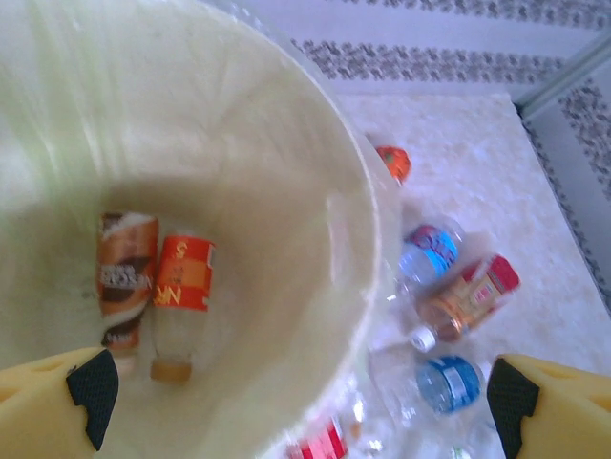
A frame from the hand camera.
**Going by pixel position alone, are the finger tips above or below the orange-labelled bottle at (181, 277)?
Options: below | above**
below

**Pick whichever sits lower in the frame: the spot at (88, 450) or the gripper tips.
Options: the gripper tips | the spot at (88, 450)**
the spot at (88, 450)

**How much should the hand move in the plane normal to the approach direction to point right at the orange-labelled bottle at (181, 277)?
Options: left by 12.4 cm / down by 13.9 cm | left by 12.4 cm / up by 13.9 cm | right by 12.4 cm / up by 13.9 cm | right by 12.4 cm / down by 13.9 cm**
left by 12.4 cm / down by 13.9 cm

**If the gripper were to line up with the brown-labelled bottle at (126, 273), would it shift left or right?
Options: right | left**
left

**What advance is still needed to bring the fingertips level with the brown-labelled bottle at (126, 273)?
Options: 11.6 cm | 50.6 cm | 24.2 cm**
24.2 cm

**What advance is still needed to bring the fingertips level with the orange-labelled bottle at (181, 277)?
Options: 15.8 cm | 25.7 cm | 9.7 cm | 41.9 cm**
25.7 cm

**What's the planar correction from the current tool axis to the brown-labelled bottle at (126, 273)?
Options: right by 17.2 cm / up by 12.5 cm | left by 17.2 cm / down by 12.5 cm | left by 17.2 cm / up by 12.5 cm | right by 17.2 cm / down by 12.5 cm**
left by 17.2 cm / down by 12.5 cm

